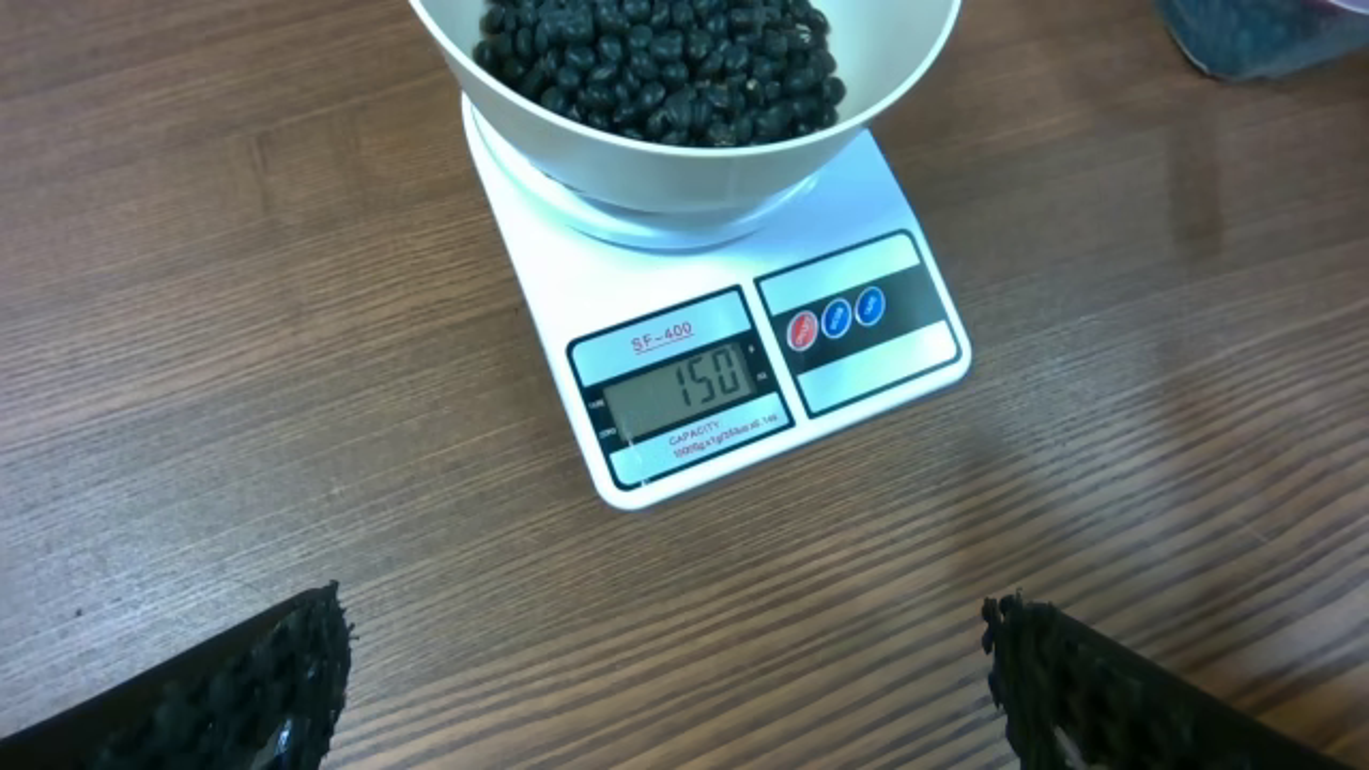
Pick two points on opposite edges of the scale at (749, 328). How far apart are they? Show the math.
Real size: about 15.0 cm
Edges: (530, 313), (892, 175)
Size in the image = sqrt((892 - 530)^2 + (313 - 175)^2) = 387 px
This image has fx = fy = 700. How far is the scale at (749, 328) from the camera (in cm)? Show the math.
Depth = focal length * real size / size in the image = 700 * 15.0 / 387 = 27.1 cm
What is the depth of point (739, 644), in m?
0.242
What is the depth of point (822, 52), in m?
0.254
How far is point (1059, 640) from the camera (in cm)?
8.5
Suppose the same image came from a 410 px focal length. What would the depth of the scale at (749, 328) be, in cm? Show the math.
Depth = focal length * real size / size in the image = 410 * 15.0 / 387 = 15.9 cm
